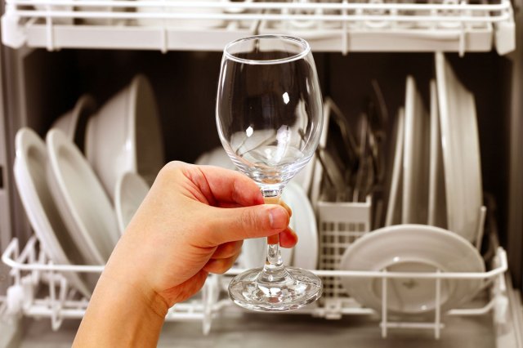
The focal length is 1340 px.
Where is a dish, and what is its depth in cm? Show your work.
Location: (458, 151)
Edge pixels: (440, 53), (470, 241)
Size in pixels = √((470 − 440)² + (241 − 53)²) = 190 px
Real size ≈ 19.7 cm
Depth = focal length × real size / size in pixels = 1340 × 19.7 / 190 = 138.9 cm
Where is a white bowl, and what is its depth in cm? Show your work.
Location: (126, 136)
Edge pixels: (111, 198), (140, 75)
Size in pixels = √((140 − 111)² + (198 − 75)²) = 126 px
Real size ≈ 14.0 cm
Depth = focal length × real size / size in pixels = 1340 × 14.0 / 126 = 148.9 cm
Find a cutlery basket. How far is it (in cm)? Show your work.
Location: (339, 238)
Edge pixels: (324, 301), (347, 202)
Size in pixels = √((347 − 324)² + (301 − 202)²) = 102 px
Real size ≈ 10.6 cm
Depth = focal length × real size / size in pixels = 1340 × 10.6 / 102 = 139.3 cm
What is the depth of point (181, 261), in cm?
107.5
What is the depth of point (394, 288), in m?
1.365
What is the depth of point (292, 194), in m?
1.388
